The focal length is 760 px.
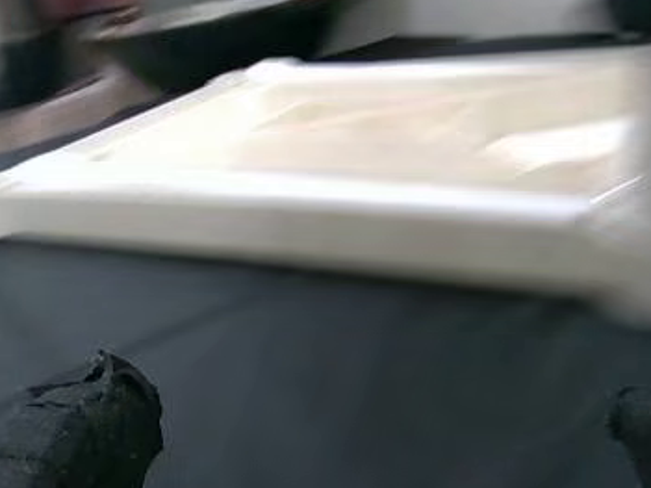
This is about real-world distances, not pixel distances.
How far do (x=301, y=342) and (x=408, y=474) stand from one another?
108mm

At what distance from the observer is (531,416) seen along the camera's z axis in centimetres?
25.5

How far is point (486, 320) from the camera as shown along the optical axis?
32.4cm

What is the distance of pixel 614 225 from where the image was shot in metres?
0.29

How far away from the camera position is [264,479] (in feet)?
0.83

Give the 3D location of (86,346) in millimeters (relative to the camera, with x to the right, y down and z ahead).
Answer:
(-116, 50, 369)

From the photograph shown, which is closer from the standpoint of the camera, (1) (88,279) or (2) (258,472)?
(2) (258,472)

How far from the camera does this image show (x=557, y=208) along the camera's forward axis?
1.044ft

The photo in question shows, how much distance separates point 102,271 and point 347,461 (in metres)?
0.25

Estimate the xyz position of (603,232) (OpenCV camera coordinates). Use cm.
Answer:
(11.0, -0.4, 29.9)

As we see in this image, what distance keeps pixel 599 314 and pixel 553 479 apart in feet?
0.35

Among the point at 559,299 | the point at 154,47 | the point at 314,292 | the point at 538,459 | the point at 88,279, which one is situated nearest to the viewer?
the point at 538,459

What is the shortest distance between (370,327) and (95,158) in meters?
0.30

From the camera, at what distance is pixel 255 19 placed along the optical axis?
887 millimetres

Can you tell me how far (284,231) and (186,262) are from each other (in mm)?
75

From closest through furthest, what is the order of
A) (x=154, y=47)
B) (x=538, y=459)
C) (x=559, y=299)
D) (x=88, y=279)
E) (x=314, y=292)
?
(x=538, y=459) < (x=559, y=299) < (x=314, y=292) < (x=88, y=279) < (x=154, y=47)

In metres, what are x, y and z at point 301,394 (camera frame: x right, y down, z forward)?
(-0.009, 0.060, 0.297)

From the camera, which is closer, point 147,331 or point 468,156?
point 147,331

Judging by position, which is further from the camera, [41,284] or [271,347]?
[41,284]

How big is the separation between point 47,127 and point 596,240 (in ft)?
3.11

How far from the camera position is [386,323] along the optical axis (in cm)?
33.7

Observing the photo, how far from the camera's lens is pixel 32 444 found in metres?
0.08

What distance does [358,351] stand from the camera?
0.32 meters
